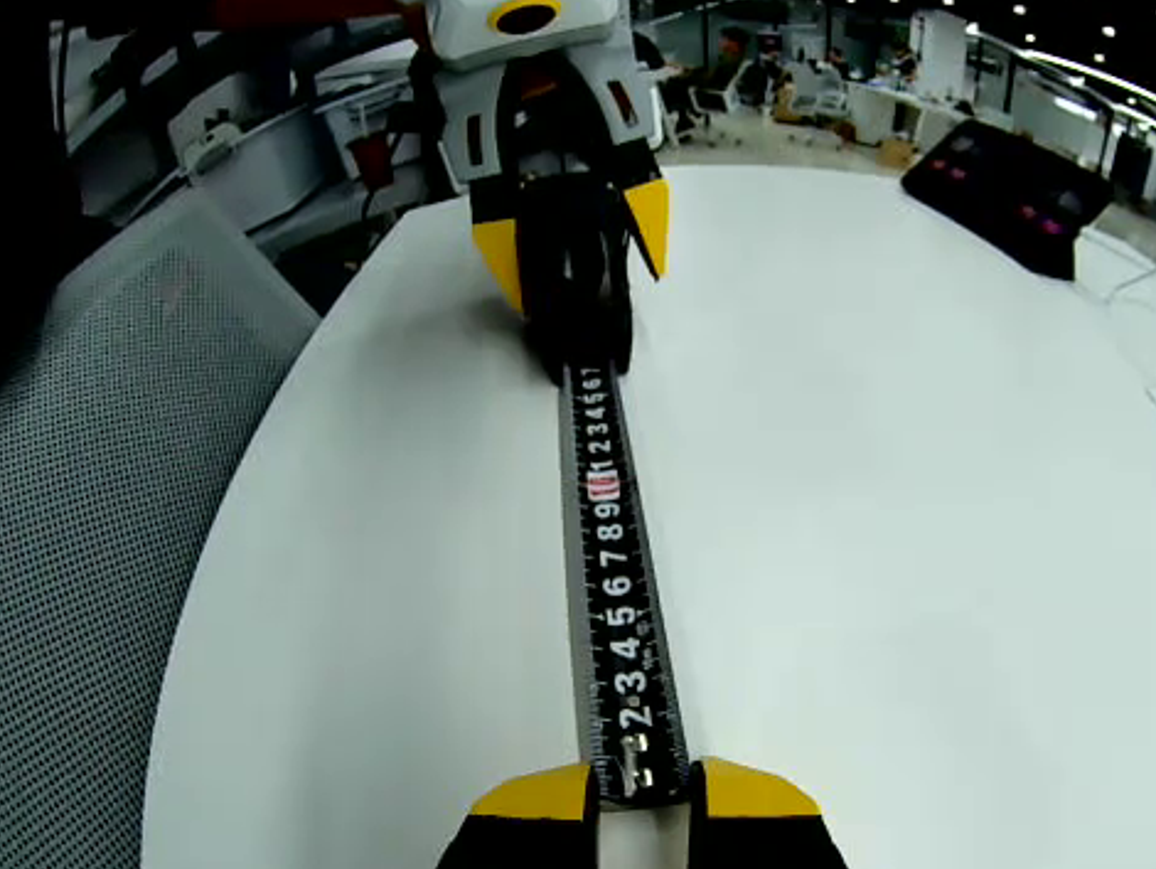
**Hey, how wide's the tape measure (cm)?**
2.6

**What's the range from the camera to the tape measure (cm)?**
11.9

